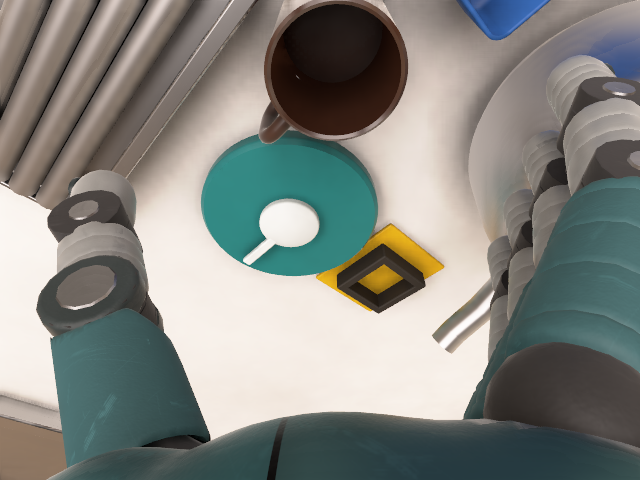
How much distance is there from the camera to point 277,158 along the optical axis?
0.364m

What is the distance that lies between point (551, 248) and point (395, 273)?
0.430m

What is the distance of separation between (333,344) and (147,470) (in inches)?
22.69

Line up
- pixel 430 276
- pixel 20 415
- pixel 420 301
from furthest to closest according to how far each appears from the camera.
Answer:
1. pixel 20 415
2. pixel 420 301
3. pixel 430 276

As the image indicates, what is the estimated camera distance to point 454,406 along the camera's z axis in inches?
29.37

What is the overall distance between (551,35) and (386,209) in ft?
0.660

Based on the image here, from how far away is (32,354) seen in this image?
0.623m

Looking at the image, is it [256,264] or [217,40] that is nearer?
[217,40]

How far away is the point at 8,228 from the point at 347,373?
1.635ft

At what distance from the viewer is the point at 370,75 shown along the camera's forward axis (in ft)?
1.010

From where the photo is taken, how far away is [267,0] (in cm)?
29.5

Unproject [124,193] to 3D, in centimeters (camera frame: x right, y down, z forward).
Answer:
(-6.5, -1.5, 13.5)

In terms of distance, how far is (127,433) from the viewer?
0.233ft

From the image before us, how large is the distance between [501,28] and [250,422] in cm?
76.6

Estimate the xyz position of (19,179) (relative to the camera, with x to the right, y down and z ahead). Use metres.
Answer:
(-0.262, -0.053, 0.356)

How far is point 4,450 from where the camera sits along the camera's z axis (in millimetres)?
858

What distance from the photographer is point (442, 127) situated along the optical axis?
36.4 cm

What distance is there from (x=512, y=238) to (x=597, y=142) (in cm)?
5.9

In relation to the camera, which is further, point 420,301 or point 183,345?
point 183,345

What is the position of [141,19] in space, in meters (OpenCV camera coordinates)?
(-0.119, -0.147, 0.272)

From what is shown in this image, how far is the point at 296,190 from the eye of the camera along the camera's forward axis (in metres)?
0.386

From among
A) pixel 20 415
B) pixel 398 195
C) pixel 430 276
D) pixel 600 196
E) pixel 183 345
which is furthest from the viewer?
pixel 20 415
